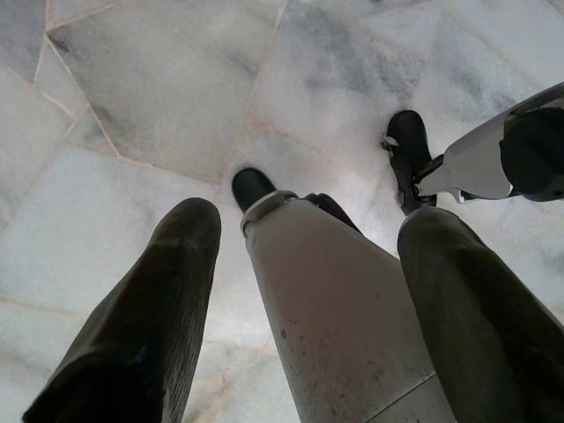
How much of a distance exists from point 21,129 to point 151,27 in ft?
0.863

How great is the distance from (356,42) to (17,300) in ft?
2.411

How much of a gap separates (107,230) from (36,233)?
114mm

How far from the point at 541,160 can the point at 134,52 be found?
0.574 m

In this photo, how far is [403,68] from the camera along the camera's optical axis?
633 millimetres

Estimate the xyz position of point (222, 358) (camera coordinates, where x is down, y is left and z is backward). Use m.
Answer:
(0.287, 0.118, -0.681)

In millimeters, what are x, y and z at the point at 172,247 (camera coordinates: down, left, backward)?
(8, 23, -75)

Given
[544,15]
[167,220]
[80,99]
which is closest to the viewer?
[167,220]

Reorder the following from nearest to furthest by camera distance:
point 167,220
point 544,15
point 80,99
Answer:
point 167,220, point 80,99, point 544,15

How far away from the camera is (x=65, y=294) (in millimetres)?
623

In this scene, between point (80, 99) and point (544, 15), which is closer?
point (80, 99)

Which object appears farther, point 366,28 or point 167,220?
point 366,28

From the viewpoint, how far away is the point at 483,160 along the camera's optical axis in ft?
1.373

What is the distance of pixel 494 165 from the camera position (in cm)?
40.1

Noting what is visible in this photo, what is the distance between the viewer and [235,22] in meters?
0.583

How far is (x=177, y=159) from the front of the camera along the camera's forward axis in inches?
23.91

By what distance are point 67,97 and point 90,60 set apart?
6.9 cm

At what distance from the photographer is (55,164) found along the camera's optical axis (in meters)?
0.583

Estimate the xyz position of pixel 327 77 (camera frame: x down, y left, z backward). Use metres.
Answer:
(-0.226, -0.075, -0.618)

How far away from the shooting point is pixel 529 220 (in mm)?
722

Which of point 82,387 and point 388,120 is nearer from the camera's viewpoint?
point 82,387

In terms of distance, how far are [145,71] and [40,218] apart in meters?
0.301

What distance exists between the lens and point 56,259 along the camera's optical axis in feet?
2.000
